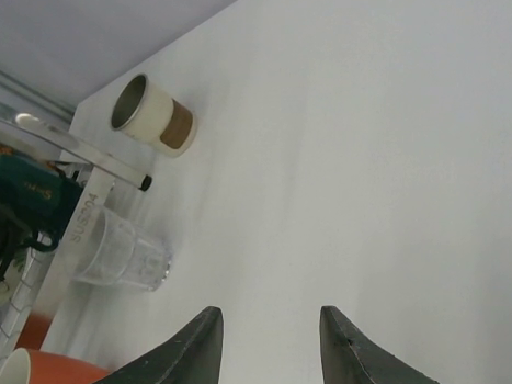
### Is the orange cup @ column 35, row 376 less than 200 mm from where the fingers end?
No.

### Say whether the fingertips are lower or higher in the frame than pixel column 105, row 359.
Higher.

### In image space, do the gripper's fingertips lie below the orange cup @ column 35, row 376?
No.

